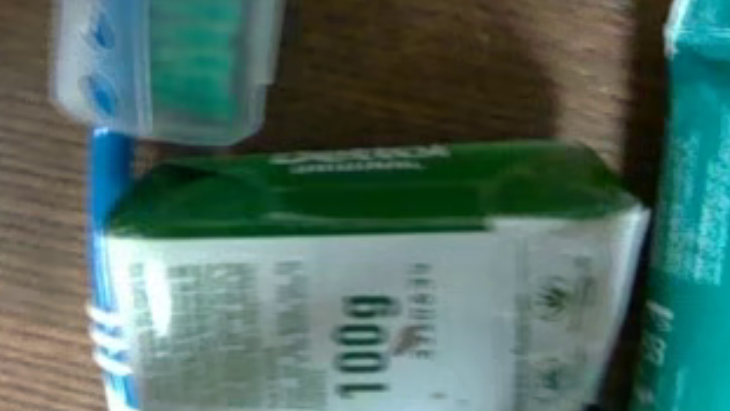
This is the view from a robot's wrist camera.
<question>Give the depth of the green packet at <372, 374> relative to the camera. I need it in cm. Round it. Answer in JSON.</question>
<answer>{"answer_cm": 8}</answer>
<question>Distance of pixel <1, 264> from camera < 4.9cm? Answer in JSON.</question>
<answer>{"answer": false}</answer>
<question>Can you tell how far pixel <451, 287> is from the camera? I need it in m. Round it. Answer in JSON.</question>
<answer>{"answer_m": 0.08}</answer>
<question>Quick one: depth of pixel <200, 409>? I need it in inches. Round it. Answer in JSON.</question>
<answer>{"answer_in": 3}</answer>
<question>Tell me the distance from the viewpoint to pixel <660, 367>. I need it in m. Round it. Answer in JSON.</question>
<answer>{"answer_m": 0.10}</answer>
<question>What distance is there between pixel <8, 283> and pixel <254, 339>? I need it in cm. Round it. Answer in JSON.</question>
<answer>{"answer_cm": 5}</answer>
